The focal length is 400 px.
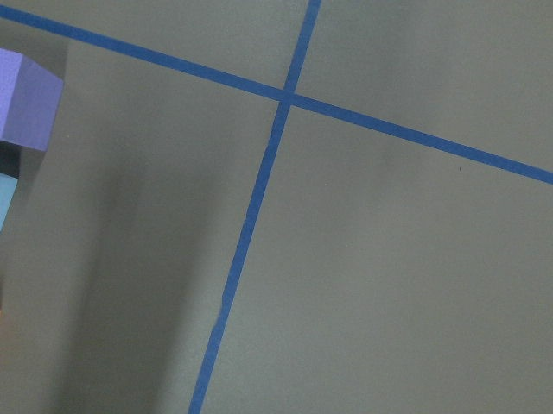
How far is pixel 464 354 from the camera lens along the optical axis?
0.35 m

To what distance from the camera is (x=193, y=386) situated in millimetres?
340

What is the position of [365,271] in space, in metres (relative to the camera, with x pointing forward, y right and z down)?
(0.347, 0.078, 0.057)

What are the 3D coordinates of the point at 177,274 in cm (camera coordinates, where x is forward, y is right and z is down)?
(33.8, -8.4, 5.9)

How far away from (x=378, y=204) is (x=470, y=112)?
0.12m

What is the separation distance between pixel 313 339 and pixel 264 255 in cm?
8.4

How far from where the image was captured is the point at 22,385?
0.33 meters

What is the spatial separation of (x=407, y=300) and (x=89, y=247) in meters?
0.28

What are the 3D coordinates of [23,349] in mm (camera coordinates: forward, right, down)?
(332, -211, 121)

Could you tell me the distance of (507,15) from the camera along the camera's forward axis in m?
0.35

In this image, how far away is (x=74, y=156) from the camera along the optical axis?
333mm

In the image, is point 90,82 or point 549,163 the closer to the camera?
point 90,82

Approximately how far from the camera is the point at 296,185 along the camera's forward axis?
1.126 feet

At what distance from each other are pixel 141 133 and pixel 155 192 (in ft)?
0.17

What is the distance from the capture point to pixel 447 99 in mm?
350

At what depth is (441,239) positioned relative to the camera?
1.150 ft

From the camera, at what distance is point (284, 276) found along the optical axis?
0.34m

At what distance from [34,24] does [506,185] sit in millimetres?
428

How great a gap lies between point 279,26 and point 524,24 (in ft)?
0.72
